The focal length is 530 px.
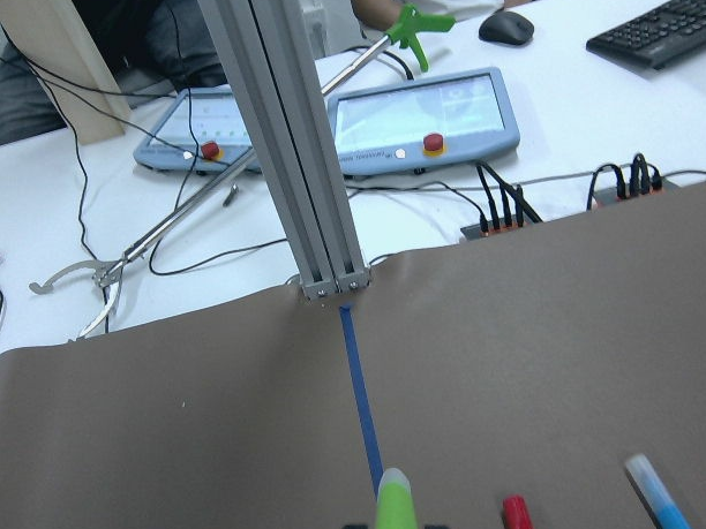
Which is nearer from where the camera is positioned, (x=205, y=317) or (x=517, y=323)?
(x=517, y=323)

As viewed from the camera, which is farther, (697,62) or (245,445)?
(697,62)

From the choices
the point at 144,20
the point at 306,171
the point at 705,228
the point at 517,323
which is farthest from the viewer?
the point at 144,20

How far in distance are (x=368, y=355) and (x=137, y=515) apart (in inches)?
9.00

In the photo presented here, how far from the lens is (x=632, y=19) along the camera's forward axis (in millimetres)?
994

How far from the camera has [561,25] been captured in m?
1.022

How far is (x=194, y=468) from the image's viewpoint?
0.441 meters

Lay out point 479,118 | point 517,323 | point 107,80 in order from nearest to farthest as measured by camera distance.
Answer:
point 517,323 < point 479,118 < point 107,80

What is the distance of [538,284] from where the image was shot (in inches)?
19.89

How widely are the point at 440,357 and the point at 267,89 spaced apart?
0.871 feet

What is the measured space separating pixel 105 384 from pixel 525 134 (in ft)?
2.220

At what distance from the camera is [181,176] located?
0.920 m

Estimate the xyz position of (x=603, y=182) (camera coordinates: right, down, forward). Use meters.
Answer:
(0.332, -0.108, 0.706)

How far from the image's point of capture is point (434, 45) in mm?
1063

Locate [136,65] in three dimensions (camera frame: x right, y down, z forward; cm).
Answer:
(-52.5, -48.4, 128.9)

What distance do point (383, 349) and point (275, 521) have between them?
0.554 ft

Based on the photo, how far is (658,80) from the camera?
2.813 ft

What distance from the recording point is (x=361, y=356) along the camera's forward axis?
485mm

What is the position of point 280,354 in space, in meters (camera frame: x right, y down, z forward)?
(-0.068, 0.085, 0.502)

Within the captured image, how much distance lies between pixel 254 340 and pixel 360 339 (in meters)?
0.106

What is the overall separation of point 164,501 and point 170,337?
0.551 ft

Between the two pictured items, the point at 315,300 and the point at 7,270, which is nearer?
the point at 315,300

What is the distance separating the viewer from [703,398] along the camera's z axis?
16.01 inches
